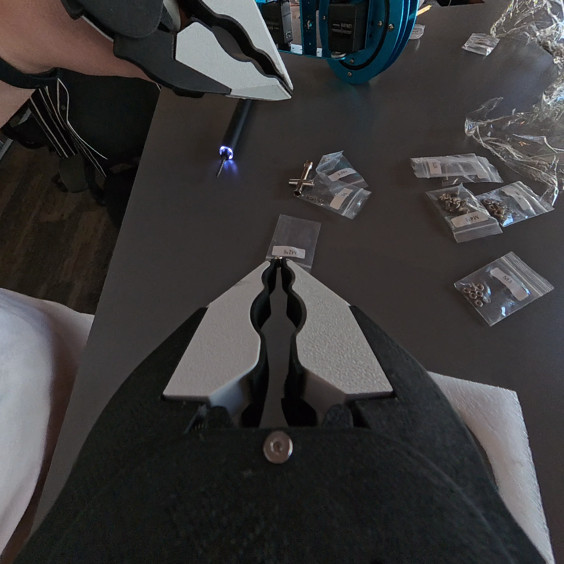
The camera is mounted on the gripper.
1. From where the camera is, is pixel <338, 318> the more distant one compared to pixel <147, 139>?
No.
2. Now find how far pixel <166, 406> is from pixel <220, 217>.
0.204 meters.
3. is pixel <166, 406> closer than 0.091 meters to the camera
Yes.
4. I'd like the distance from the camera to pixel <220, 217>.
0.238 meters.
5. Checking: how far is pixel <385, 217> from my camera right now?
0.230 meters.
6. Checking: how far is pixel <179, 379> from my camera right now?
0.068 meters.
7. Please report the distance between the lens and pixel <300, 181>.
0.245 meters.
